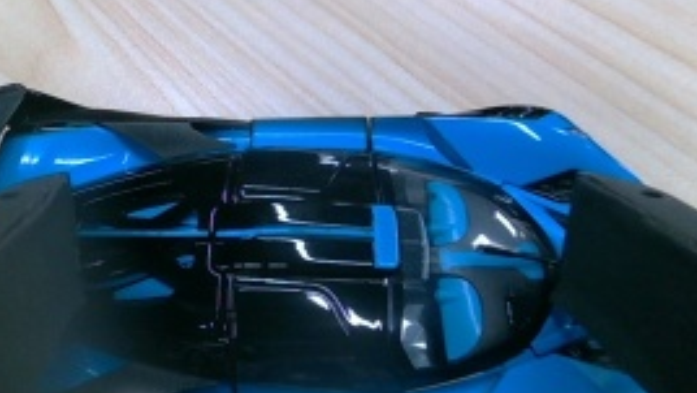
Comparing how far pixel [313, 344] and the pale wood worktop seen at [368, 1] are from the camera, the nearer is pixel [313, 344].
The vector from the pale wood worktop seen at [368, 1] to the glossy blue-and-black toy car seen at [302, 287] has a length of 106 mm.
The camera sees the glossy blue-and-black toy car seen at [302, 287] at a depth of 89 mm.
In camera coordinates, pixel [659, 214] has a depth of 77 mm.
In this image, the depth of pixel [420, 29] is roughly 162 mm.
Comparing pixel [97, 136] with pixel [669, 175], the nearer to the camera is pixel [97, 136].
